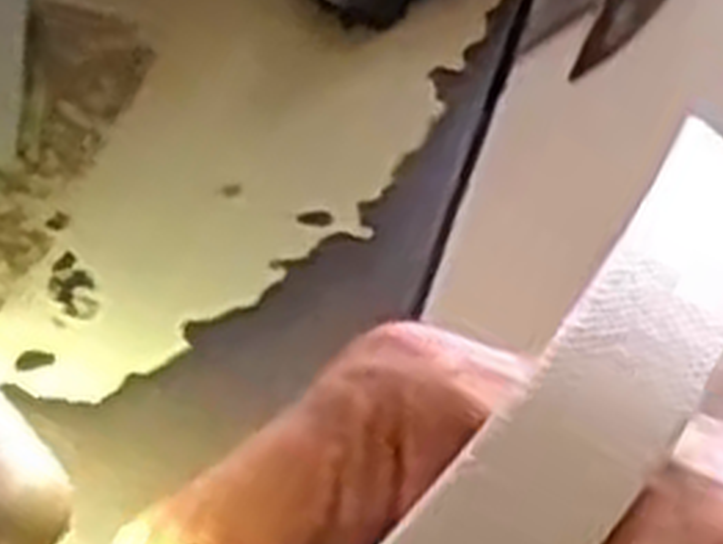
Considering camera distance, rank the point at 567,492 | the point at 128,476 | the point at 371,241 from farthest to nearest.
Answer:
1. the point at 371,241
2. the point at 128,476
3. the point at 567,492

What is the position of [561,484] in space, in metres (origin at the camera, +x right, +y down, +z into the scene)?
(0.030, 0.031, 0.263)

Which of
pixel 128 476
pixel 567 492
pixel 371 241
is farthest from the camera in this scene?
pixel 371 241

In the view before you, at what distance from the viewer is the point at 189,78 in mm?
419

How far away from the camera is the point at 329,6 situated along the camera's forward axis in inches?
16.78

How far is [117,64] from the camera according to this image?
42.2 centimetres

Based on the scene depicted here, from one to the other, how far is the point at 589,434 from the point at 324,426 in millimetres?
41

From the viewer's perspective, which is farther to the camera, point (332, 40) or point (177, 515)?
point (332, 40)

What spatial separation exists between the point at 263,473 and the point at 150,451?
0.09 meters

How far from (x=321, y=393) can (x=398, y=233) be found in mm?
121

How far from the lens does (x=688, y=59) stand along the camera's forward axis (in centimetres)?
41.8

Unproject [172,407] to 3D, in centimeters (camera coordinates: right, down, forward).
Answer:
(-4.0, 2.8, 36.8)

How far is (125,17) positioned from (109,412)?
0.11 meters

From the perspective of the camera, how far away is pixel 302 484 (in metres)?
0.27

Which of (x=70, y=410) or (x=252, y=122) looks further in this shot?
(x=252, y=122)

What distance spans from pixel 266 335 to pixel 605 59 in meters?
0.11

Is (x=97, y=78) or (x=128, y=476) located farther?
(x=97, y=78)

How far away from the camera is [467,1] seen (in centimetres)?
42.7

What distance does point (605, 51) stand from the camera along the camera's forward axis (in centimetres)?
41.7

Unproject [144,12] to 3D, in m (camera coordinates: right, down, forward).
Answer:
(-0.054, -0.065, 0.431)

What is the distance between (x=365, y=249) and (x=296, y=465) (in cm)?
12.4

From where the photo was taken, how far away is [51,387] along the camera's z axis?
0.37 m

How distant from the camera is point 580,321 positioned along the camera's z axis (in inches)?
10.56
